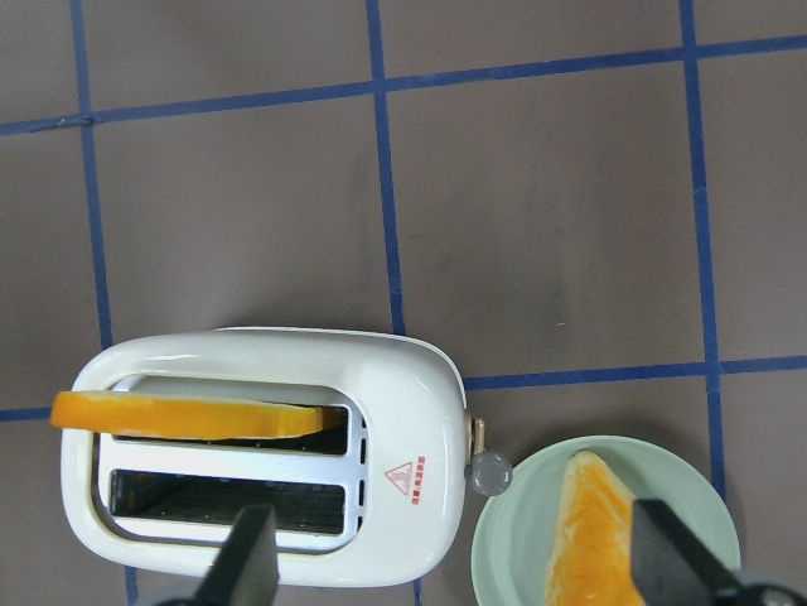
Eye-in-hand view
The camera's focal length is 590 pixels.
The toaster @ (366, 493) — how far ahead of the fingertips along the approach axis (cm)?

14.4 centimetres

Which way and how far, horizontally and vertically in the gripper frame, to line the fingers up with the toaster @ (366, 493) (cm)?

3.3 centimetres left, 5.9 centimetres down

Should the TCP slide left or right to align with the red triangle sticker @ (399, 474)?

left

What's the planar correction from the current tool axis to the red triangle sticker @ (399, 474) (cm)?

1.6 centimetres left, 4.7 centimetres down

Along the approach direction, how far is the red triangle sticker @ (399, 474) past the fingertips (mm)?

141 millimetres

